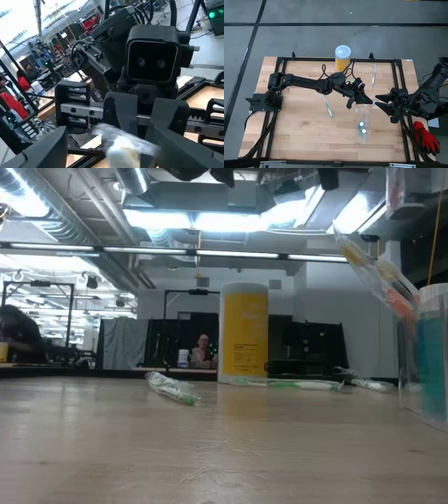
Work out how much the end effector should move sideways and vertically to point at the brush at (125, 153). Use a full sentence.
To line the gripper up with the brush at (125, 153), it should move 0.5 cm right and 0.5 cm down.
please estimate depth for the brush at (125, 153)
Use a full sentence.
Judging by eye, the brush at (125, 153) is 10.2 cm from the camera.
